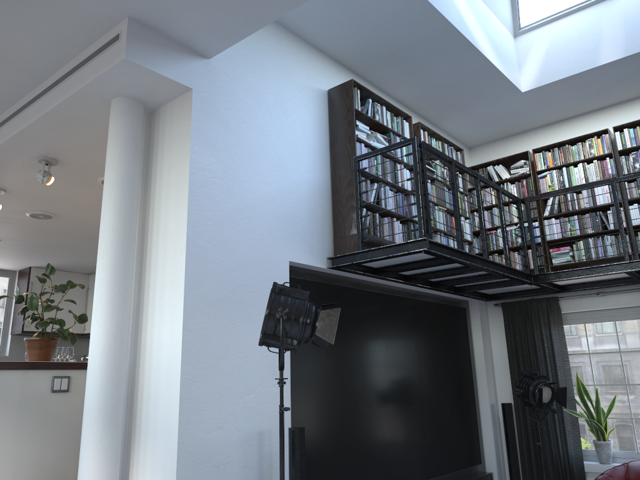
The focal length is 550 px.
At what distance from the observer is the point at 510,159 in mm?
6997

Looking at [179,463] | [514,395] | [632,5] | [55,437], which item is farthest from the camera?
[514,395]

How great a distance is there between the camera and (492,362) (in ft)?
22.2

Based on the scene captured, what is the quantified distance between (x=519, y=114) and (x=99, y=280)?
5.15 m

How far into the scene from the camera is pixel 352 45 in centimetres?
519

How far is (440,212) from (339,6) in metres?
2.40

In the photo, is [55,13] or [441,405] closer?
[55,13]

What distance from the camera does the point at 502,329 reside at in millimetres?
6809

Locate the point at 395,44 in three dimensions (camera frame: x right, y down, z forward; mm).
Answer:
(711, -1628, 5188)

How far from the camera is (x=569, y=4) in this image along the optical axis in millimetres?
5927

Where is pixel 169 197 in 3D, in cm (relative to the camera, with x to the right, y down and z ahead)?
(-105, -14, 384)

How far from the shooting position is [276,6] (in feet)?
11.7

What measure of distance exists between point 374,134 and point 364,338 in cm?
188

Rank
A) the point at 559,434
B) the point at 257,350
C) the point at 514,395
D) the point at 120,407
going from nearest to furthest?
the point at 120,407, the point at 257,350, the point at 559,434, the point at 514,395

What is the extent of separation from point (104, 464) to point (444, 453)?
365 centimetres

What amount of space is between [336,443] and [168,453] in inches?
64.5

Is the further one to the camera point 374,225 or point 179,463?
point 374,225

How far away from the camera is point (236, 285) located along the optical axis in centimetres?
386

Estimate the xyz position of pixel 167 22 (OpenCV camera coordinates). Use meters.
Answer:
(-1.02, -1.30, 3.68)

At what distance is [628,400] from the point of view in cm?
590

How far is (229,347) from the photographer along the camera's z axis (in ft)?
12.1

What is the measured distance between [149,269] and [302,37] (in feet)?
8.39
